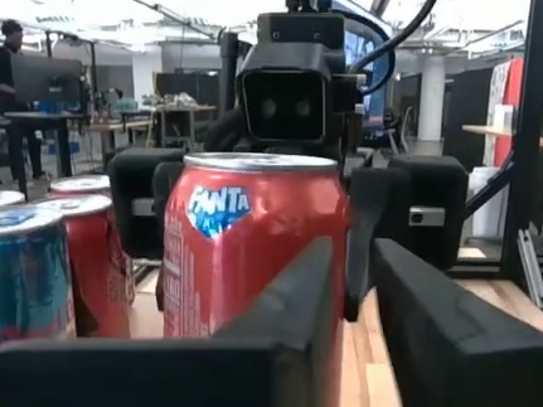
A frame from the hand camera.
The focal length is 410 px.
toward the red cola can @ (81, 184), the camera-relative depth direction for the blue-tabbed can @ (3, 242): farther
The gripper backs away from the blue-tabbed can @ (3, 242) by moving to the right.
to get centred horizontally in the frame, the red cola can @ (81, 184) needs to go right.
